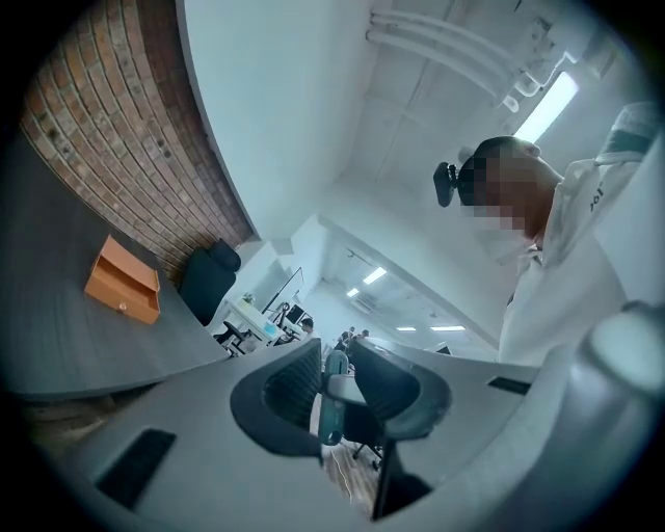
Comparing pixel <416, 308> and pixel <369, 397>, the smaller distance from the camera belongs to pixel <369, 397>.
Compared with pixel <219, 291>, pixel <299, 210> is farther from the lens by 0.54 meters.
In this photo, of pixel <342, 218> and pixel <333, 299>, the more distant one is pixel <333, 299>.
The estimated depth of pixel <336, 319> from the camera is 5.36 meters.
